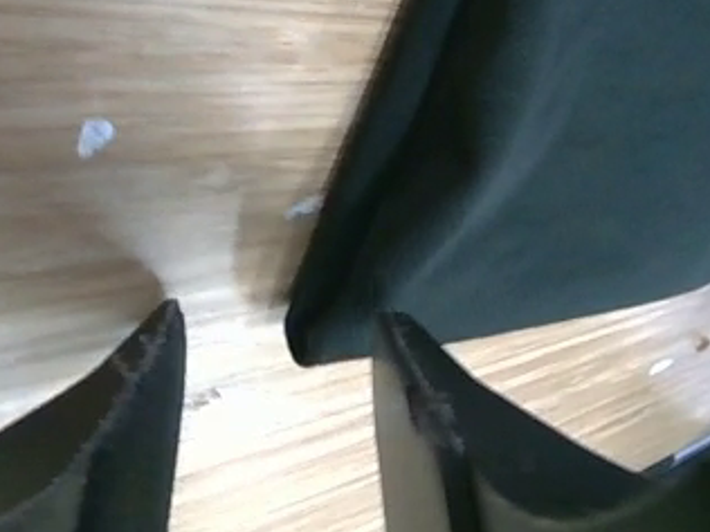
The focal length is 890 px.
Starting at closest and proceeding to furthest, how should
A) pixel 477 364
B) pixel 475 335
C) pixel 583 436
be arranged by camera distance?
pixel 475 335, pixel 477 364, pixel 583 436

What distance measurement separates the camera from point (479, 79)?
5.99 inches

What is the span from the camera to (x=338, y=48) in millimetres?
137

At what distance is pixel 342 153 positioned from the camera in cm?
15.4

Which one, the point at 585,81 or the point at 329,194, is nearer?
the point at 329,194

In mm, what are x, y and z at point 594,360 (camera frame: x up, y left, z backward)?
(-32, -81, -308)

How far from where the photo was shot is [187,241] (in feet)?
0.467

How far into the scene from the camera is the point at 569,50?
0.552 ft

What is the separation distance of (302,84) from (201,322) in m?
0.048

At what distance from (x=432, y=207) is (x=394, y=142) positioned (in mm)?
15

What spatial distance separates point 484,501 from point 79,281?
82mm

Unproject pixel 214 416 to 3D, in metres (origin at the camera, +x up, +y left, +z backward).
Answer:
(-0.030, 0.029, -0.180)

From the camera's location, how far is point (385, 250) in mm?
168

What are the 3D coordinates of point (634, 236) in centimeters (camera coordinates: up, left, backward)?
(0.8, -7.6, -24.6)

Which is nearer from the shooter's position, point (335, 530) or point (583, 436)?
point (335, 530)

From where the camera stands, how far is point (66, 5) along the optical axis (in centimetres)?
10.3

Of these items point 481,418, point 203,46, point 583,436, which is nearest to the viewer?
point 481,418

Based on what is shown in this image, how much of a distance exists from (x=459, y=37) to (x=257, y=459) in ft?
0.351

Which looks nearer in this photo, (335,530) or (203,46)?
(203,46)

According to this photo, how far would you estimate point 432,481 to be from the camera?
0.090 meters

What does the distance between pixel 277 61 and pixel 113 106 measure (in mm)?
27

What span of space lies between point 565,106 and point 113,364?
10.9 centimetres

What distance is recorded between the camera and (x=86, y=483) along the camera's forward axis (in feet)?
0.254
